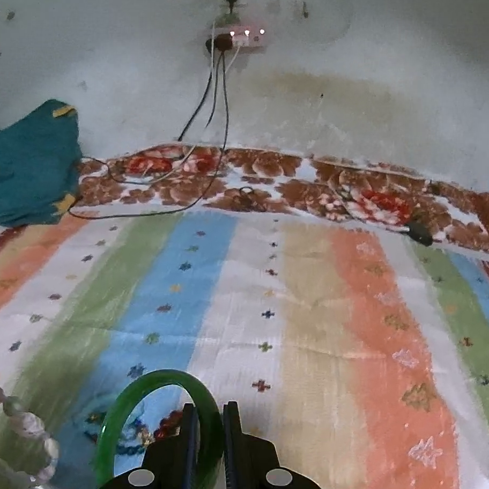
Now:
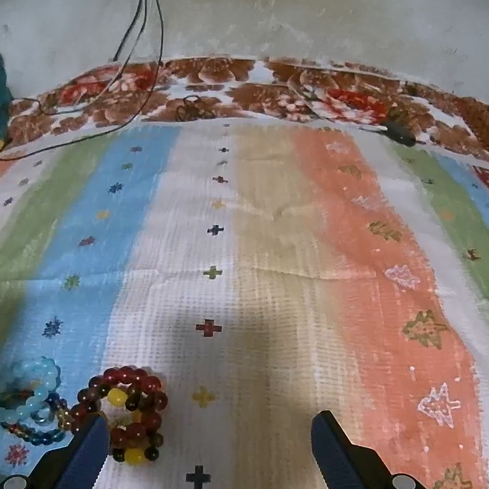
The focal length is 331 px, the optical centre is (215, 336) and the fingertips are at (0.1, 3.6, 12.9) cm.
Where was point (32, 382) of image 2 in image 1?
[117, 409]
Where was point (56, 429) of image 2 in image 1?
[139, 445]
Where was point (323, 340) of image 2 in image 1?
[341, 402]
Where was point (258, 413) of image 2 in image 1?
[293, 449]
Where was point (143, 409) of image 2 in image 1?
[211, 437]
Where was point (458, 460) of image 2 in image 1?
out of view
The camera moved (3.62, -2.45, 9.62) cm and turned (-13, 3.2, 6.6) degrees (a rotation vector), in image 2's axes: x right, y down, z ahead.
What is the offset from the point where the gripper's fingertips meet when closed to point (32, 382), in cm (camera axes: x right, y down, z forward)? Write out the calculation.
In image 1: (117, 409)
Lens distortion: too large to triangulate
Estimated depth ≈ 24.3 cm
Right of the camera ≈ -15.3 cm
Down from the camera ≈ 3.9 cm
Offset = (right, down, depth) - fingertips = (-15.3, 3.9, 24.3) - (0.1, 3.6, 12.9) = (-15.4, 0.3, 11.4) cm
Would closing now pinch that exact spot? no
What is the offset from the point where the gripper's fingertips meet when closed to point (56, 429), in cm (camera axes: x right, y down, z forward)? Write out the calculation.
In image 1: (139, 445)
Lens distortion: too large to triangulate
Estimated depth ≈ 22.0 cm
Right of the camera ≈ -12.0 cm
Down from the camera ≈ 7.0 cm
Offset = (right, down, depth) - fingertips = (-12.0, 7.0, 22.0) - (0.1, 3.6, 12.9) = (-12.1, 3.4, 9.1) cm
Would closing now pinch that exact spot? no
